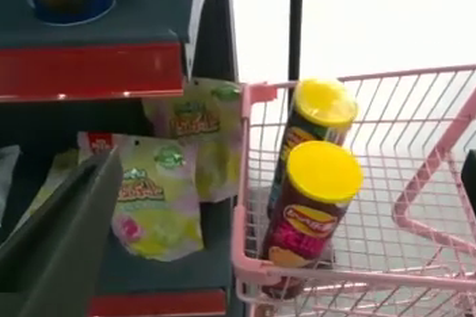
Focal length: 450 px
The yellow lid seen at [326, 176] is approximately 68 mm in width.
